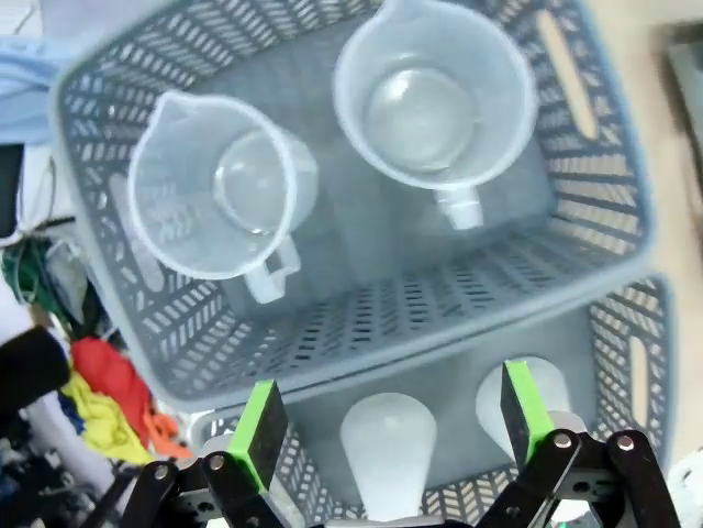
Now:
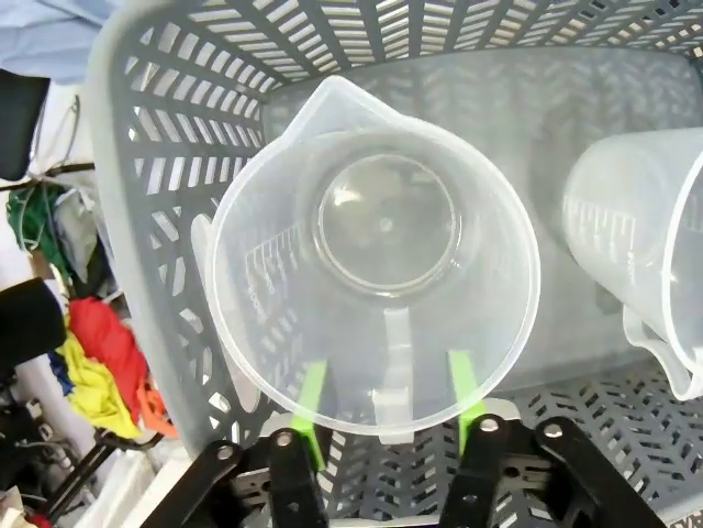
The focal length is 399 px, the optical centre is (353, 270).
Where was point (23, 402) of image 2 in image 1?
[41, 453]
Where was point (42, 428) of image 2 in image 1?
[63, 476]
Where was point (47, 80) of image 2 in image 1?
[21, 146]
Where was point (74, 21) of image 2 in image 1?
[37, 90]
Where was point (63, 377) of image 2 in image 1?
[73, 415]
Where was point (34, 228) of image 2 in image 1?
[29, 281]
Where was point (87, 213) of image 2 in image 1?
[75, 260]
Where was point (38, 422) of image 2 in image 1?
[59, 471]
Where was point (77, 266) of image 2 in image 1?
[73, 310]
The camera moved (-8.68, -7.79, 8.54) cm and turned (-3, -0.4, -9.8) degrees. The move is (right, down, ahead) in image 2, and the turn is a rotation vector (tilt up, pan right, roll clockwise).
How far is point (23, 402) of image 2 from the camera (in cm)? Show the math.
Same point in image 1: (41, 453)
Lens distortion: too large to triangulate
Depth by eye ≈ 154.2 cm
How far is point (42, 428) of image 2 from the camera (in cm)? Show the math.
Same point in image 1: (63, 476)
Lens distortion: too large to triangulate
Depth by eye ≈ 151.7 cm
